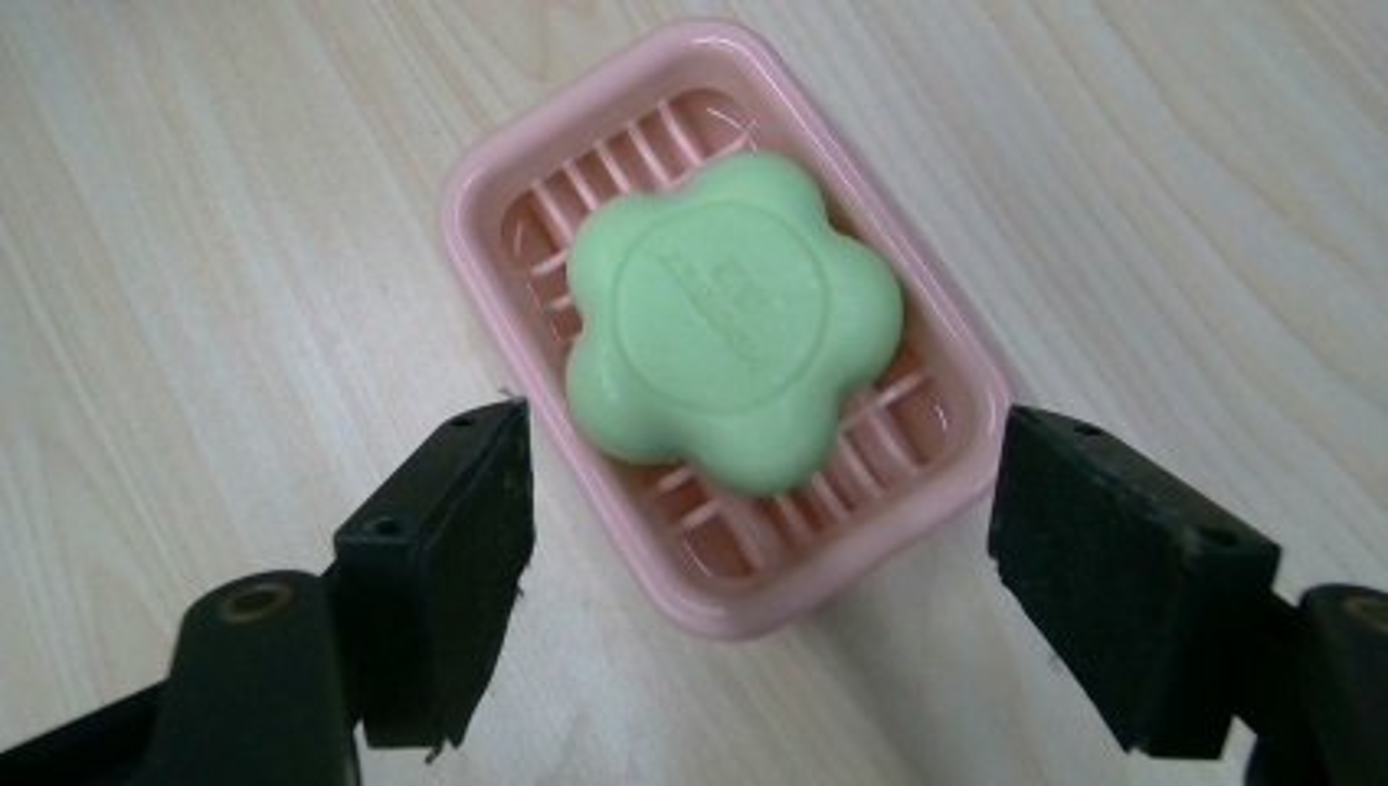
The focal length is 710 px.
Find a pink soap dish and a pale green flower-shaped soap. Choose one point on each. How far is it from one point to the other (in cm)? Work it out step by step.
Pink soap dish: at (738, 558), depth ~ 15.4 cm
Pale green flower-shaped soap: at (738, 302), depth ~ 12.6 cm
Difference across the image ~ 5.2 cm
Depth difference = 15.4 - 12.6 = 2.8 cm
Straight-line distance = sqrt(difference across the image**2 + depth difference**2) = sqrt(5.2**2 + 2.8**2) = 5.9 cm
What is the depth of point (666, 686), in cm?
17.0
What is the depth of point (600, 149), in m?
0.166
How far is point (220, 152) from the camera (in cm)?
20.2
